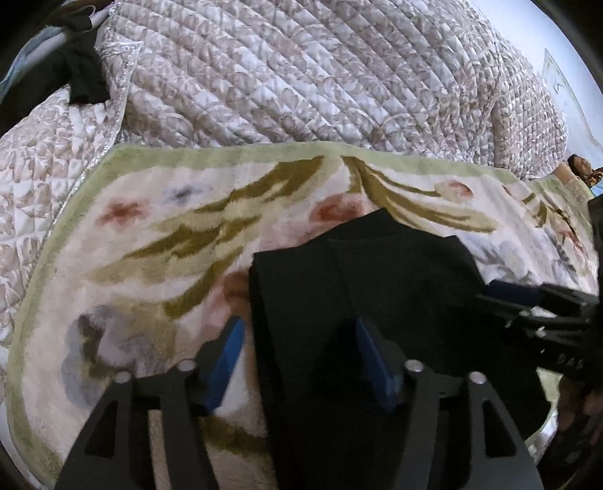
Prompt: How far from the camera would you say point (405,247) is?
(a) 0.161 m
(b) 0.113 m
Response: a

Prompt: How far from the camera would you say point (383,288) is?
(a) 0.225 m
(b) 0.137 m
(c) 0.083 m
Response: b

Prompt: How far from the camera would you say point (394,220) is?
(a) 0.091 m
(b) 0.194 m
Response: b

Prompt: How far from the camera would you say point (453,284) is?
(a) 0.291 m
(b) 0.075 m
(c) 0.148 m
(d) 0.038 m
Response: c

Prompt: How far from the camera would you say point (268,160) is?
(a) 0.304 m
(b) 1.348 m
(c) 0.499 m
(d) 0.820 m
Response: a

